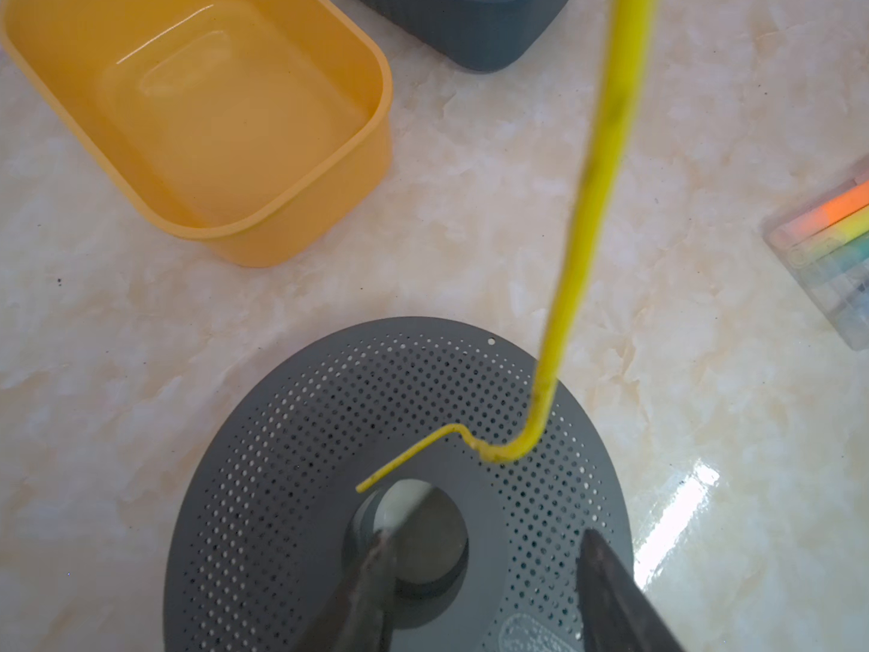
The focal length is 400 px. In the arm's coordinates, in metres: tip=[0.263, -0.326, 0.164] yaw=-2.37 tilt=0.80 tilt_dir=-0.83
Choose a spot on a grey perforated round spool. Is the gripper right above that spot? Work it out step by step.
Grey perforated round spool: pixel (297, 461)
Where the gripper would land: (473, 515)
Gap right in the image ≈ -0.080 m
Gap up in the image ≈ 0.022 m
Image right, in the arm's axes = (cos(yaw), sin(yaw)) = (cos(-2.37), sin(-2.37)) = (-0.717, -0.697)
Image up, in the arm's axes = (-sin(yaw), cos(yaw)) = (0.697, -0.717)
Move = gap right × image right + gap up × image up = -0.080 × (-0.717, -0.697) + 0.022 × (0.697, -0.717) = (0.073, 0.040) m
Goal = tip + move = (0.263, -0.326) + (0.073, 0.040) = (0.336, -0.286) m
Distance to move = √(0.073² + 0.040²) = 0.083 m
Lined up (within 0.02 m)? 0.083 ≥ 0.02, so no
